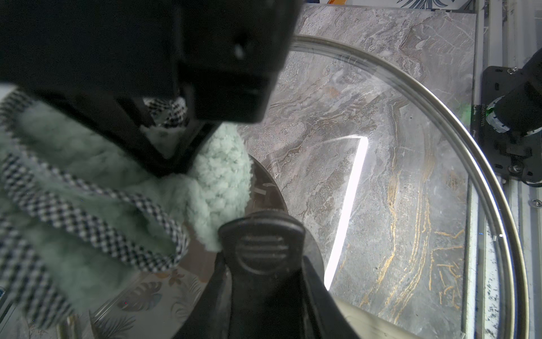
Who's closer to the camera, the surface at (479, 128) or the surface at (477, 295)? The surface at (477, 295) is nearer.
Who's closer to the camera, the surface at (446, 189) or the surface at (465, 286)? The surface at (465, 286) is nearer.
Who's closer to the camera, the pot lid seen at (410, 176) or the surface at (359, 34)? The pot lid seen at (410, 176) is nearer.
